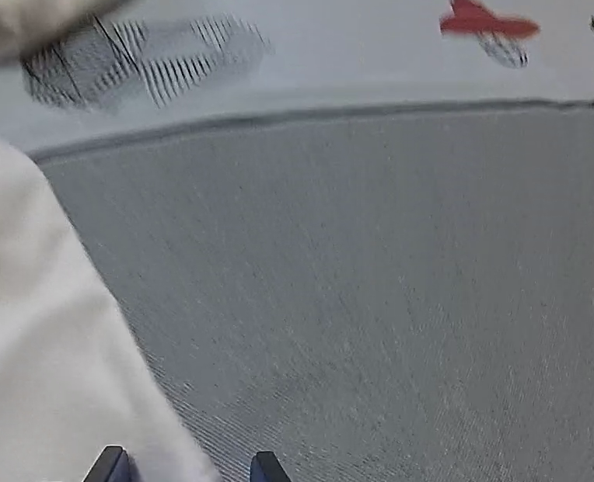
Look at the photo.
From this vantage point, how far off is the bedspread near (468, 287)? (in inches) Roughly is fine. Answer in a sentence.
From the lens, the bedspread near (468, 287) is about 9 inches away.
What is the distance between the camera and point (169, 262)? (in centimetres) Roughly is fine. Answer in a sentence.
From where the picture was taken, point (169, 262) is about 21 centimetres away.
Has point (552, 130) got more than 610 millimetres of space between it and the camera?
No
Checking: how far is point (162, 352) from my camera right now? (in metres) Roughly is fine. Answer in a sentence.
The distance between the lens and point (162, 352) is 0.19 metres.
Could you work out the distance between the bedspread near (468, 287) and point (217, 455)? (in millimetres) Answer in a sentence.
The direct distance between the bedspread near (468, 287) and point (217, 455) works out to 117 millimetres.
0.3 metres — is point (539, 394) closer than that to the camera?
Yes
